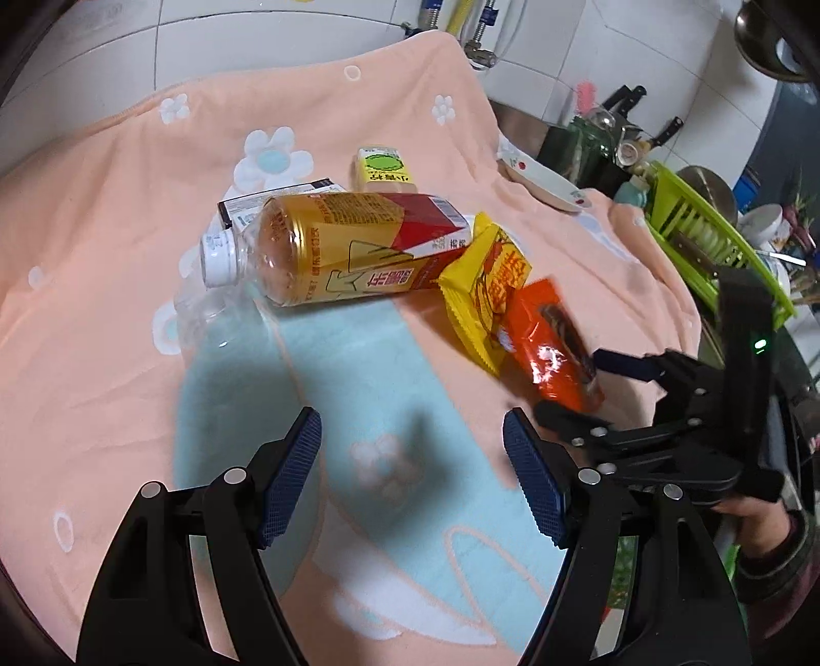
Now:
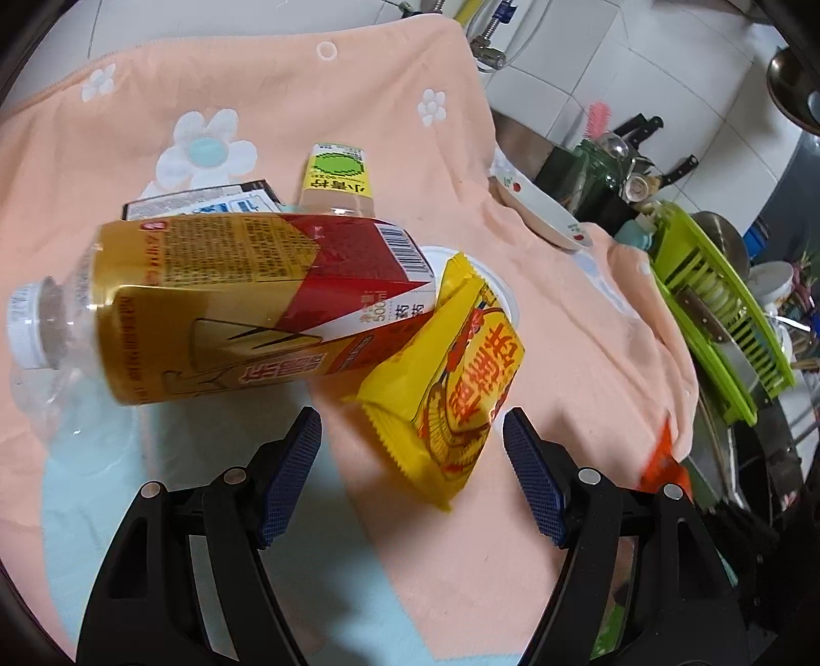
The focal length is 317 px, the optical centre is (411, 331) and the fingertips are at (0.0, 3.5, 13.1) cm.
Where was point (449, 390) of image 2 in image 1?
[487, 284]
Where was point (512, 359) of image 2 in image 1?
[522, 271]
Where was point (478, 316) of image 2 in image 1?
[498, 246]
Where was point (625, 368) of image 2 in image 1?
[625, 297]
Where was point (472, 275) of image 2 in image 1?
[491, 224]
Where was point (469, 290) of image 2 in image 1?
[490, 231]
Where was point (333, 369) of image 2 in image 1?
[414, 284]
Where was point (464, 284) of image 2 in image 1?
[486, 229]
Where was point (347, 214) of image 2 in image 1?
[408, 192]
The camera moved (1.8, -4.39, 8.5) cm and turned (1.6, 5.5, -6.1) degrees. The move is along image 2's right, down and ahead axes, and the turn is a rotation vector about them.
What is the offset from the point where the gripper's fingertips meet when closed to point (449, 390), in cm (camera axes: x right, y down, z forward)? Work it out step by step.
Match in image 1: (487, 284)
Lens distortion: small
Without the rotation = (487, 284) rotated by (-1.6, -5.5, 6.1) degrees = (459, 300)
Parallax in y = 300 - 390 = -90 px
Pixels from centre = 300 - 331 = -31 px
Depth = (focal length * move down - pixels from centre * move ahead) / parallax = (317 * (-4.39) - (-31) * 8.5) / (-90) = (-1391.63 - (-263.5)) / (-90) = -1128.13 / (-90) = 12.5 cm
Right of the camera = (x - centre x) * depth / focal length = (449 - 411) * 12.5 / 317 = 1.5 cm
Down from the camera = (y - centre y) * depth / focal length = (390 - 331) * 12.5 / 317 = 2.3 cm
Offset = (right, down, depth) - fingertips = (1.5, 2.3, 12.5) - (0.0, 3.5, 13.1) = (1.5, -1.2, -0.6) cm
Between the fingers? maybe
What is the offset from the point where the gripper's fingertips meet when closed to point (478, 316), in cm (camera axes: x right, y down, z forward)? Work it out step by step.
Match in image 1: (498, 246)
Lens distortion: too large to triangulate
Estimated depth: about 14.0 cm
Right of the camera = (x - centre x) * depth / focal length = (478 - 411) * 14.0 / 317 = 3.0 cm
Down from the camera = (y - centre y) * depth / focal length = (316 - 331) * 14.0 / 317 = -0.7 cm
Offset = (right, down, depth) - fingertips = (3.0, -0.7, 14.0) - (0.0, 3.5, 13.1) = (3.0, -4.2, 0.9) cm
Between the fingers? no
